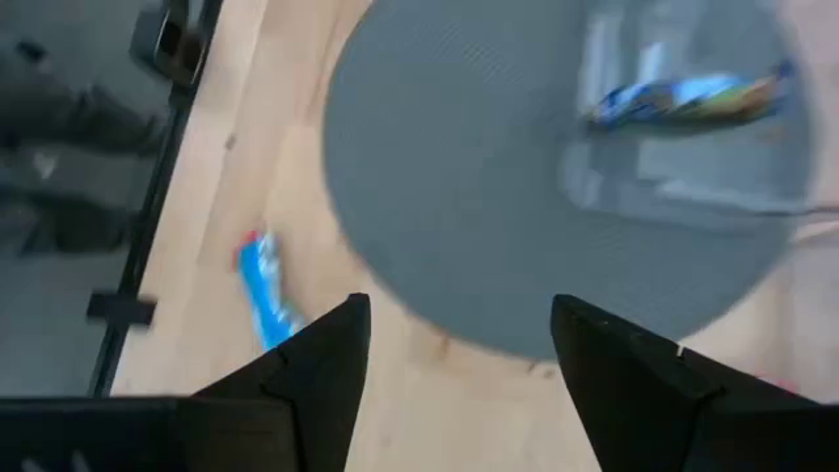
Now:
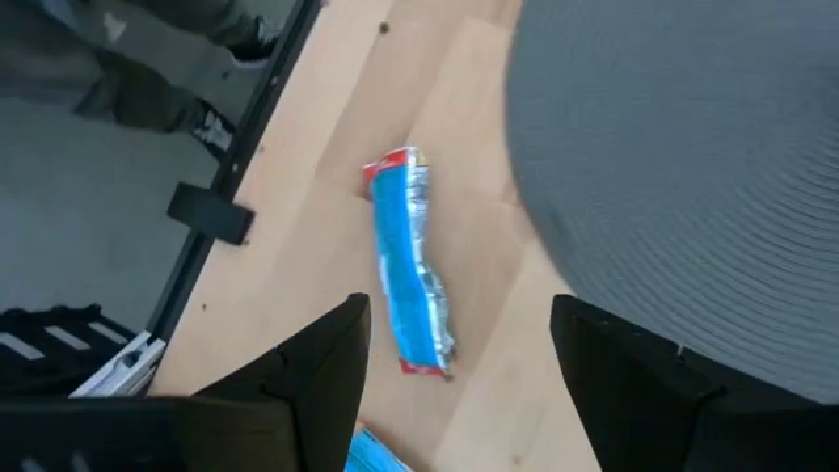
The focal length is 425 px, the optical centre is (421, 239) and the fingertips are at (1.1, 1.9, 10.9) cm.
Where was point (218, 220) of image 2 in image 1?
[127, 317]
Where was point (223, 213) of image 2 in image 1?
[131, 309]
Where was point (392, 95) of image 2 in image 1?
[244, 191]
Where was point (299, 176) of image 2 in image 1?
[185, 266]
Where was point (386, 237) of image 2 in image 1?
[252, 297]
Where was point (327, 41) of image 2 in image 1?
[190, 162]
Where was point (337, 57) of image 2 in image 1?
[199, 172]
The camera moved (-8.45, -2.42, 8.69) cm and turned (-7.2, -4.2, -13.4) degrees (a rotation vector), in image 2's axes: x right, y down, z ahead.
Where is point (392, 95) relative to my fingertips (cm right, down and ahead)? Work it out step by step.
Same point in image 1: (244, 191)
Lens distortion: small
Without the rotation = (244, 191) rotated by (7.2, 4.2, 13.4) degrees = (297, 102)
Shift in x = 297 - 392 = -95 px
Pixels from centre = 297 - 421 = -124 px
Depth = (focal length * move right - pixels from centre * move ahead) / shift = (425 * (-8.45) - (-124) * 8.69) / (-95) = (-3591.25 - (-1077.56)) / (-95) = -2513.69 / (-95) = 26.5 cm
Right of the camera = (x - centre x) * depth / focal length = (392 - 421) * 26.5 / 425 = -1.8 cm
Down from the camera = (y - centre y) * depth / focal length = (95 - 239) * 26.5 / 425 = -9.0 cm
Offset = (right, down, depth) - fingertips = (-1.8, -9.0, 26.5) - (1.1, 1.9, 10.9) = (-2.9, -10.9, 15.6) cm
Between the fingers? no
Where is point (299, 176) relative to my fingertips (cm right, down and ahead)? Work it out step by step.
Same point in image 1: (185, 266)
Lens distortion: small
Without the rotation = (185, 266) rotated by (7.2, 4.2, 13.4) degrees = (229, 163)
Shift in x = 229 - 299 = -70 px
Pixels from centre = 229 - 421 = -192 px
Depth = (focal length * move right - pixels from centre * move ahead) / shift = (425 * (-8.45) - (-192) * 8.69) / (-70) = (-3591.25 - (-1668.48)) / (-70) = -1922.77 / (-70) = 27.5 cm
Right of the camera = (x - centre x) * depth / focal length = (299 - 421) * 27.5 / 425 = -7.9 cm
Down from the camera = (y - centre y) * depth / focal length = (176 - 239) * 27.5 / 425 = -4.1 cm
Offset = (right, down, depth) - fingertips = (-7.9, -4.1, 27.5) - (1.1, 1.9, 10.9) = (-9.0, -6.0, 16.6) cm
Between the fingers? no
